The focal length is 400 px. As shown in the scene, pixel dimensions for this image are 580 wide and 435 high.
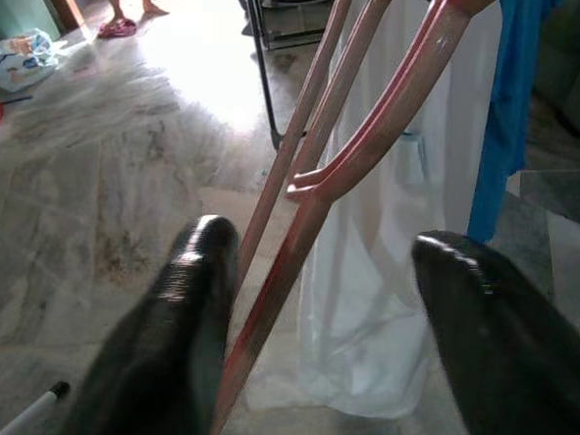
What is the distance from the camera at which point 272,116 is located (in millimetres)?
1310

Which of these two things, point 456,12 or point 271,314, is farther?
point 271,314

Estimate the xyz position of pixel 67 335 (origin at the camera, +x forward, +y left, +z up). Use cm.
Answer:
(95.1, 52.6, -27.9)

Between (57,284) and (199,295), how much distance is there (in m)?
1.17

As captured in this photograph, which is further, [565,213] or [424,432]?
[565,213]

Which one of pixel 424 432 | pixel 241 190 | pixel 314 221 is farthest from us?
pixel 241 190

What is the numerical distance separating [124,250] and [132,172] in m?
0.35

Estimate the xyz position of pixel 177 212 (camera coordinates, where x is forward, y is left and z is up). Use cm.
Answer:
(118.5, 33.2, 1.4)

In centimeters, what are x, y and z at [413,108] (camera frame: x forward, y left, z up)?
(10.2, -3.2, 2.8)

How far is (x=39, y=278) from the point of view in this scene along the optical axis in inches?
42.52

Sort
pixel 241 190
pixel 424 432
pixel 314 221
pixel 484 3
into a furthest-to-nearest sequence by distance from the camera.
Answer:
pixel 241 190, pixel 424 432, pixel 314 221, pixel 484 3

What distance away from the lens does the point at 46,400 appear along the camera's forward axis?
826mm

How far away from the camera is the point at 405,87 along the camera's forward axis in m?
0.10

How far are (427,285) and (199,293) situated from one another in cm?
5.4

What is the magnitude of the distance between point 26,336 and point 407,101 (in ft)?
3.71

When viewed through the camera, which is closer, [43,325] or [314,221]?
[314,221]

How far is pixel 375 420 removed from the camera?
74.3 centimetres

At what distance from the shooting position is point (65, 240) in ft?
3.83

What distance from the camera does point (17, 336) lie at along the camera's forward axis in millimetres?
970

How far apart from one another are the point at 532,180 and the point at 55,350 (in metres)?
1.30

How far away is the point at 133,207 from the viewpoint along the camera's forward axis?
4.016ft

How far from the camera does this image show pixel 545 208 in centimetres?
102.9

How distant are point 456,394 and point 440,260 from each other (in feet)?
0.09
